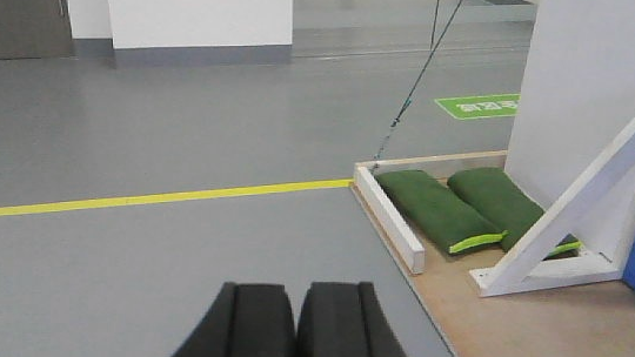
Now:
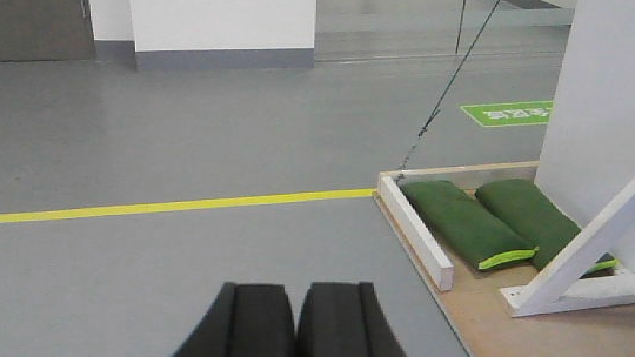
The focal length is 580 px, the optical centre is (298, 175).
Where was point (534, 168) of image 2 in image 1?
[503, 157]
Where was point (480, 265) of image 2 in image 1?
[451, 249]
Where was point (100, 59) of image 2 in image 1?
[79, 56]
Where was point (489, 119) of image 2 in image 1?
[462, 111]
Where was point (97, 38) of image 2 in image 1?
[75, 36]
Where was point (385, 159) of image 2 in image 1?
[359, 150]
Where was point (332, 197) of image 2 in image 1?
[310, 188]
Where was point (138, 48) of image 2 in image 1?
[116, 46]
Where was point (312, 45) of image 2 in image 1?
[290, 41]
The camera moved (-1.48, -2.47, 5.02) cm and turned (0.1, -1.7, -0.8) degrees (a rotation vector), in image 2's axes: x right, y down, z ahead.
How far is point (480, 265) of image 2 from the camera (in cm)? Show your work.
In image 1: (451, 249)
Lens distortion: small
Without the rotation = (451, 249) rotated by (-0.1, 1.7, 0.8) degrees = (469, 253)
Parallax in y = 253 - 265 = -12 px
Pixels from centre = 253 - 175 = 78 px
Depth = (focal length * move down - pixels from centre * move ahead) / parallax = (580 * (-2.47) - 78 * 5.02) / (-12) = (-1432.6 - 391.56) / (-12) = -1824.16 / (-12) = 152.0 cm
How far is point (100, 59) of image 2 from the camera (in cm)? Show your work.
In image 1: (79, 56)
Lens distortion: small
Without the rotation = (79, 56) rotated by (-0.1, 1.7, 0.8) degrees = (100, 55)
Parallax in y = 55 - 59 = -4 px, too small to triangulate
Depth by eye ~ 325.8 cm
